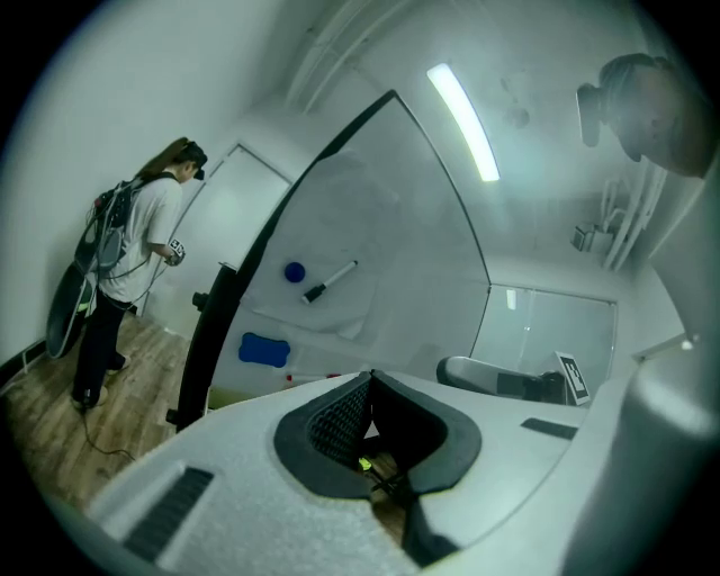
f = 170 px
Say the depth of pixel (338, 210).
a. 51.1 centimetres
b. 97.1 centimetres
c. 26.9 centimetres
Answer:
c. 26.9 centimetres
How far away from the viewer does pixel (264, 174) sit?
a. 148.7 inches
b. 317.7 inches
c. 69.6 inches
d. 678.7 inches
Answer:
c. 69.6 inches
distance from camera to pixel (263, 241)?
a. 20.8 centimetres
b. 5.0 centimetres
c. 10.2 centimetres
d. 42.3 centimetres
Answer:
a. 20.8 centimetres
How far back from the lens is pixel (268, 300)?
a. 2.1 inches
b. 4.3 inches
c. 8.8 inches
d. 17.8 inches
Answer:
c. 8.8 inches
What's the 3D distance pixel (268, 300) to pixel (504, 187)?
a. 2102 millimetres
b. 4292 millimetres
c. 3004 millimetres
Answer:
c. 3004 millimetres
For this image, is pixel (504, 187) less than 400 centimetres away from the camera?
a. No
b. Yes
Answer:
b. Yes
